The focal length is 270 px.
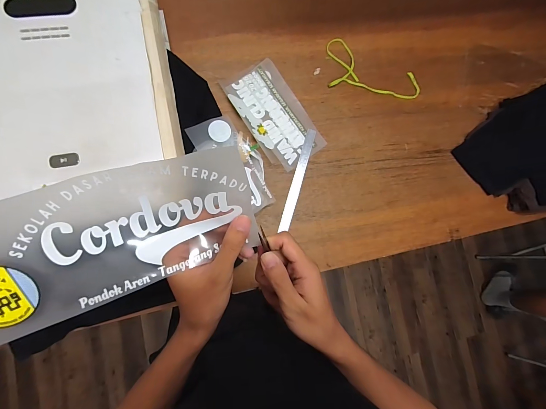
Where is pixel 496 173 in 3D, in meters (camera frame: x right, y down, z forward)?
(0.656, -0.092, 0.812)

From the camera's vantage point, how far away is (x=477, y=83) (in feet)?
2.865

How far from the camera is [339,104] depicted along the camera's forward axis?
768 mm

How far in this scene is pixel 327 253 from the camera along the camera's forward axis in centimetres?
72.8

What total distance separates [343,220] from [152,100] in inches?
21.36

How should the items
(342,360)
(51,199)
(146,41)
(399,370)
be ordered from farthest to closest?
(399,370), (146,41), (342,360), (51,199)

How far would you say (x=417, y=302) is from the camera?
161.4 centimetres

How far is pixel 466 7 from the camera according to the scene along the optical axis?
892 millimetres

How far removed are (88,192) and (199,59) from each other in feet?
2.120

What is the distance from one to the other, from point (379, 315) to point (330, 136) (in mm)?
1232

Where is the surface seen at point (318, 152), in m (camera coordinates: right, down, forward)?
(0.125, -0.142, 0.744)

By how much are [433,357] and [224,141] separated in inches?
69.53

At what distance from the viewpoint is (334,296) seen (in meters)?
1.534

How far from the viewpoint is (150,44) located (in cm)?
53.0

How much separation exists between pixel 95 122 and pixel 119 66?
0.121 meters

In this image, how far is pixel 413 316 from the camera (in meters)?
1.597

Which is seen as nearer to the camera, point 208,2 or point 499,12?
point 208,2

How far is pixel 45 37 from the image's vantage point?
50.1 centimetres

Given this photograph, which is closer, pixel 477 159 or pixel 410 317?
pixel 477 159

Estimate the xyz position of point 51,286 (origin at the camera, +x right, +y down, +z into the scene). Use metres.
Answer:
(-0.183, 0.068, 0.217)

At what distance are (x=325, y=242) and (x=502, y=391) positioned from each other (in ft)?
5.877

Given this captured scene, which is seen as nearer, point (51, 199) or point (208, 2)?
point (51, 199)

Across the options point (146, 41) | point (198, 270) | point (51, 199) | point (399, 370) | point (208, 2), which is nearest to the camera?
point (51, 199)
